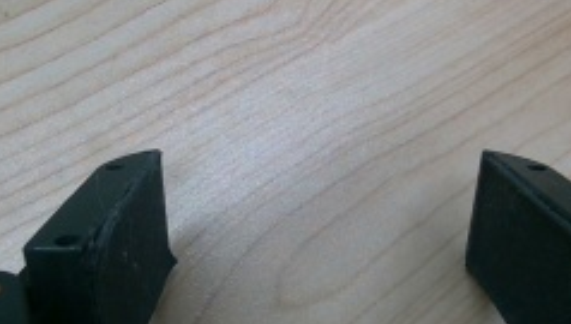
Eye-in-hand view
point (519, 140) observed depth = 119 mm
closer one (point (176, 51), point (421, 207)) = point (421, 207)
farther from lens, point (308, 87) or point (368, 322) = point (308, 87)
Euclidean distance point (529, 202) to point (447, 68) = 59 mm
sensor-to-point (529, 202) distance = 78 mm
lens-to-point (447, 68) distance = 129 mm
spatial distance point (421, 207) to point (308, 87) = 39 mm
